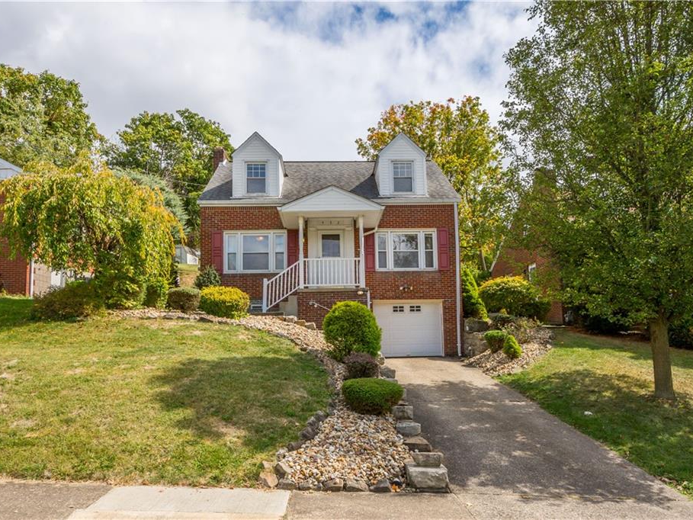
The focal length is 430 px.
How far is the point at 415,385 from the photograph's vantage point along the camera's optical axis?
10.4m

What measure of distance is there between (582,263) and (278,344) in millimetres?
6701

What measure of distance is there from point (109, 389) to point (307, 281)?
823 cm

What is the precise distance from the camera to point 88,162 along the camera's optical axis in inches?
438

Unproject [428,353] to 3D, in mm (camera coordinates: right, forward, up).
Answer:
(2936, 15652, -3361)

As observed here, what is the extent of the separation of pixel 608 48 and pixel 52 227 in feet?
42.3

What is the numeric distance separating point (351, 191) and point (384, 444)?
1191 cm

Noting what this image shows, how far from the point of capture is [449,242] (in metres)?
15.9

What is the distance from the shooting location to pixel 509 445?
6.81m

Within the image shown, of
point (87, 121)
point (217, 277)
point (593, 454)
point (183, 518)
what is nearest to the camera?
point (183, 518)

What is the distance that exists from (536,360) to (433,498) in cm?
783

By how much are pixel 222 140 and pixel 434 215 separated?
27.6 m

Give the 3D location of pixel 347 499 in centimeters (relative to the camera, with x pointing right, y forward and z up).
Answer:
(1, 492, -271)

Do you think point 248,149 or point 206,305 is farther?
point 248,149

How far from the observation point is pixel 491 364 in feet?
40.8

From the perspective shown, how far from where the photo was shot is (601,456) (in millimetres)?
6580

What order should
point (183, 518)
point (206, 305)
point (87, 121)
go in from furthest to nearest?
point (87, 121) > point (206, 305) > point (183, 518)

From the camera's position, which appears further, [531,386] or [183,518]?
[531,386]

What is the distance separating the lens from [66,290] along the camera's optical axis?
10.7m

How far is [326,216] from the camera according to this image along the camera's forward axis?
14.9m

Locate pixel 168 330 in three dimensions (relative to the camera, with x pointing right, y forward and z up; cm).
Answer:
(-421, 1021, -166)

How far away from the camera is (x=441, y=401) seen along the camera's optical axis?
902cm
